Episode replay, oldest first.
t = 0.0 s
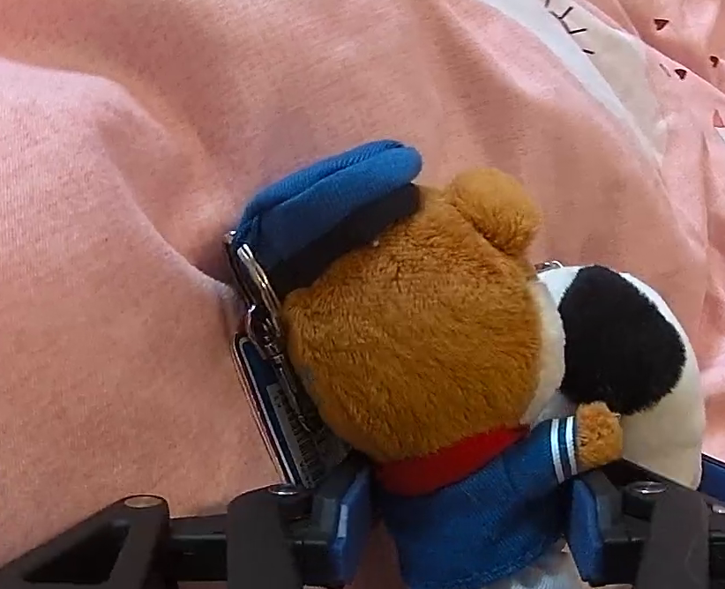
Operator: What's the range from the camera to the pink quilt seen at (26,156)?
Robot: approximately 11.5 centimetres
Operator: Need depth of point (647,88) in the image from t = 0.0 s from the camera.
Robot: approximately 32.8 centimetres
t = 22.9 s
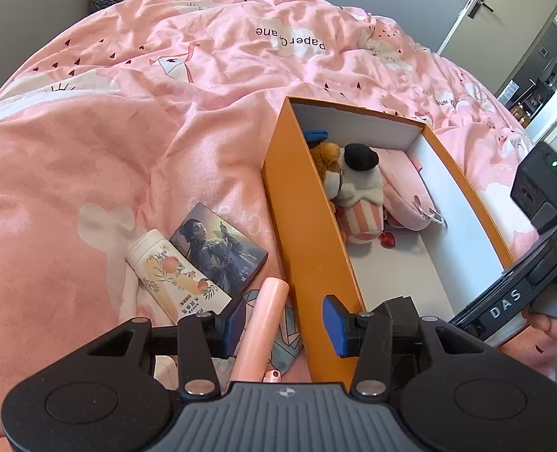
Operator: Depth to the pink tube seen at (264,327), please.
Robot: approximately 25.0 centimetres
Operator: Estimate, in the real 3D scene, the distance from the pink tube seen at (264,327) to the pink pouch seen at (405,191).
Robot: approximately 23.0 centimetres
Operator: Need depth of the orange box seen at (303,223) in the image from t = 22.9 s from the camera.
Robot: approximately 24.9 centimetres
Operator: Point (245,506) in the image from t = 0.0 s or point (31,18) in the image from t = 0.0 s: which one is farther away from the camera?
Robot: point (31,18) in the image from t = 0.0 s
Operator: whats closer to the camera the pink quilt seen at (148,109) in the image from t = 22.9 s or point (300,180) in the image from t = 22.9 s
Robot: point (300,180) in the image from t = 22.9 s
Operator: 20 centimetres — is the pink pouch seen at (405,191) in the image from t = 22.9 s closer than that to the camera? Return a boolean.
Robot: false
